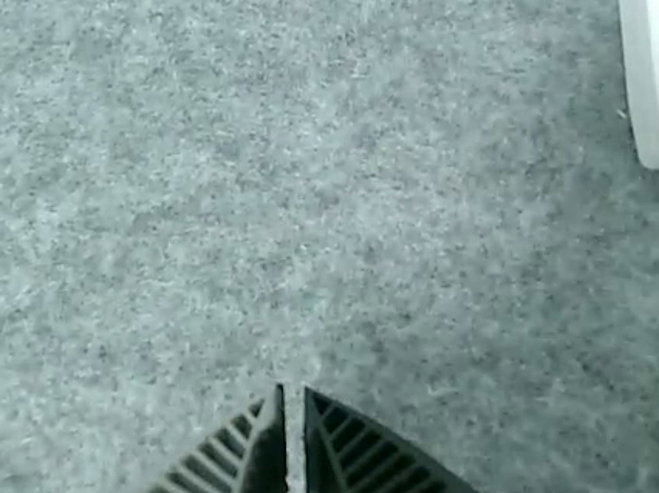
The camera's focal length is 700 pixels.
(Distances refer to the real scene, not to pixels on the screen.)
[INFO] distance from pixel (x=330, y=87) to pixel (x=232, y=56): 2.5 centimetres.
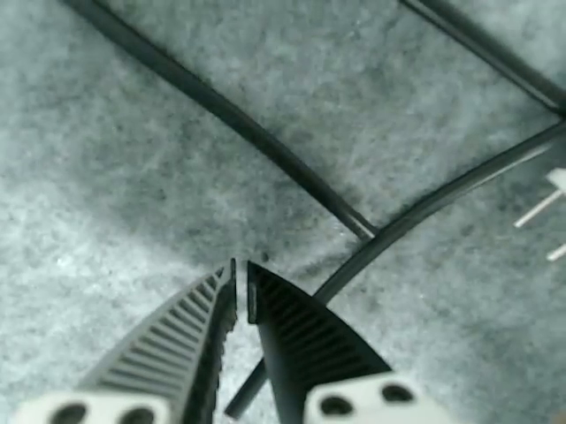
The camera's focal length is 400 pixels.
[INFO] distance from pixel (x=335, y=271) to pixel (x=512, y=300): 7.3 centimetres.
